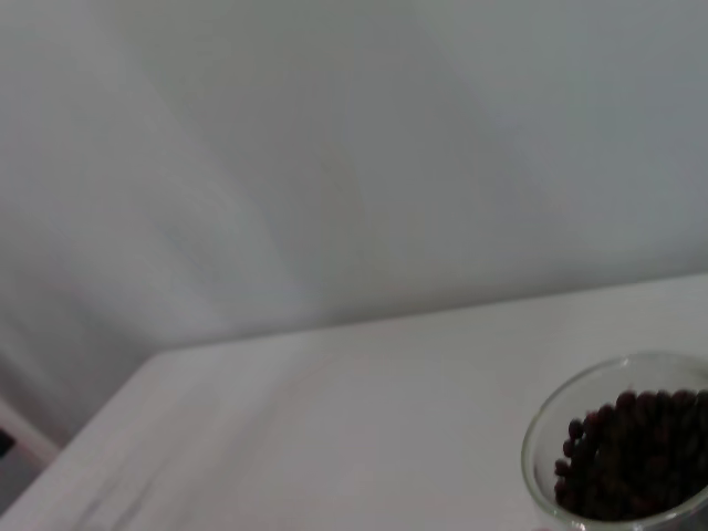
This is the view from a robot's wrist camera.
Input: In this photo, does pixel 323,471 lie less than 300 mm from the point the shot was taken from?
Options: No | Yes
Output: No
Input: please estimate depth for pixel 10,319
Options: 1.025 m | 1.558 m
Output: 1.025 m
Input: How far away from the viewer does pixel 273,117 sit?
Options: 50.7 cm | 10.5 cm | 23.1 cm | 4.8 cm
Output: 50.7 cm
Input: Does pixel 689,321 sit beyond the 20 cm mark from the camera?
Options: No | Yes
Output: Yes
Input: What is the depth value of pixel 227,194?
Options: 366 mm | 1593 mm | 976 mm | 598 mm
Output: 598 mm
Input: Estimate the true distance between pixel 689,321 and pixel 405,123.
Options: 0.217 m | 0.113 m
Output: 0.217 m
